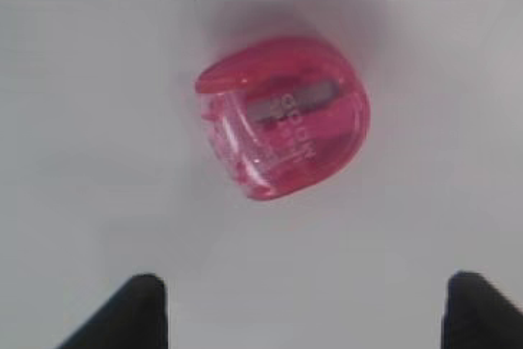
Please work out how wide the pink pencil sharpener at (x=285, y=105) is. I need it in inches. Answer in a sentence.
The true width of the pink pencil sharpener at (x=285, y=105) is 1.5 inches.
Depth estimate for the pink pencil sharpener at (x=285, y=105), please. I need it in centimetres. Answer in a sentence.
The pink pencil sharpener at (x=285, y=105) appears at a camera distance of 16.9 centimetres.
